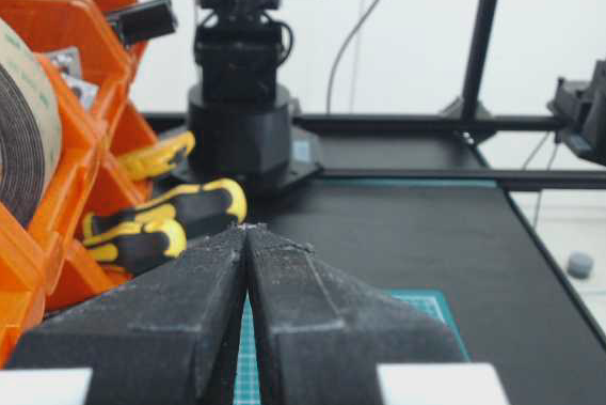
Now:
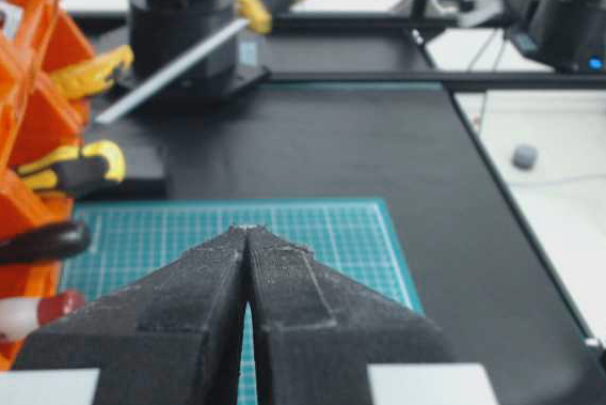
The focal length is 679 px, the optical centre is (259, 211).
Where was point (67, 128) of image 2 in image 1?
[130, 206]
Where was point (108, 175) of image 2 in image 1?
[167, 252]
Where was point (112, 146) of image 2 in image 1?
[173, 224]
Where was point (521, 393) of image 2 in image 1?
out of view
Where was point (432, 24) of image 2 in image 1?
[483, 126]
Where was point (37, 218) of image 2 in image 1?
[99, 287]
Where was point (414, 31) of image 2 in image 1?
[465, 133]
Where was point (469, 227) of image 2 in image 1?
[532, 322]
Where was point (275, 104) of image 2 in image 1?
[328, 198]
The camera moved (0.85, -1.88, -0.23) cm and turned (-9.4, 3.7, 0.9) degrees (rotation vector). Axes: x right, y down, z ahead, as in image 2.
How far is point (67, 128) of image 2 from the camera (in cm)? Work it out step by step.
In image 1: (130, 206)
Lens distortion: small
Corrected for the turn = (130, 206) rotated by (9.4, -3.7, -0.9) degrees = (81, 95)
Shift in y = 95 - 128 = -33 px
Pixels from centre = 95 - 211 = -116 px
Depth = (focal length × move down - pixels from centre × move ahead) / shift = (679 × (-1.88) - (-116) × (-0.23)) / (-33) = (-1276.52 - 26.68) / (-33) = -1303.2 / (-33) = 39.5 cm
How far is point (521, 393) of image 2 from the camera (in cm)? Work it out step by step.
In image 1: out of view, so can't triangulate
Depth ≈ 45.8 cm
